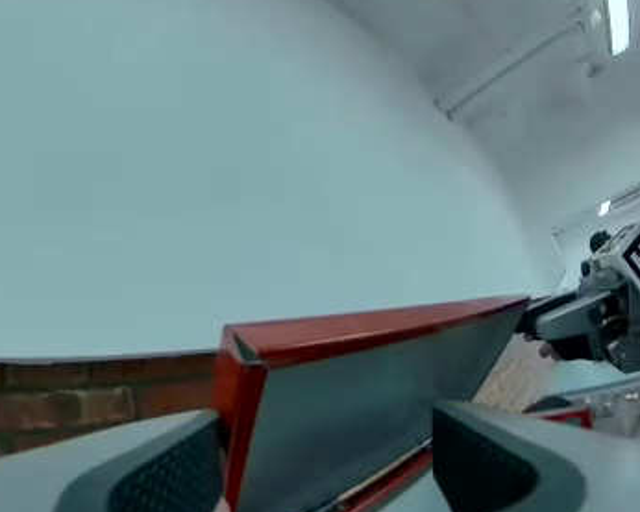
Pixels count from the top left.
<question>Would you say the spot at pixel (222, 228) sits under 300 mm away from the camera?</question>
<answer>No.</answer>
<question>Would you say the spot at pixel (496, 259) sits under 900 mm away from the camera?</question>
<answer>No.</answer>
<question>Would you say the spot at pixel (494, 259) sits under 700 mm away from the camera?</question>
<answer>No.</answer>
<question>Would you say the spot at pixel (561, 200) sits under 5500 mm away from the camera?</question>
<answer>Yes.</answer>
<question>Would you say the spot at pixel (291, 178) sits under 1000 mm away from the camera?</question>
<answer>Yes.</answer>
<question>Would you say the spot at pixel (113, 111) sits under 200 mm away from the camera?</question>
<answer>No.</answer>
